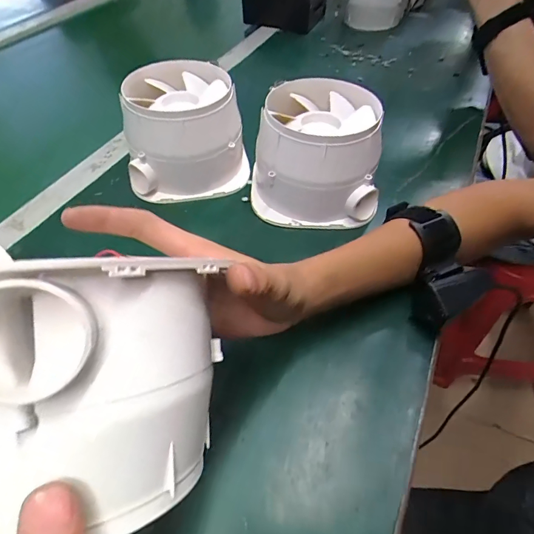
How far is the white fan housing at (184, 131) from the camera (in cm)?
44.5
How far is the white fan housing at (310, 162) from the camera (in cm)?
41.6
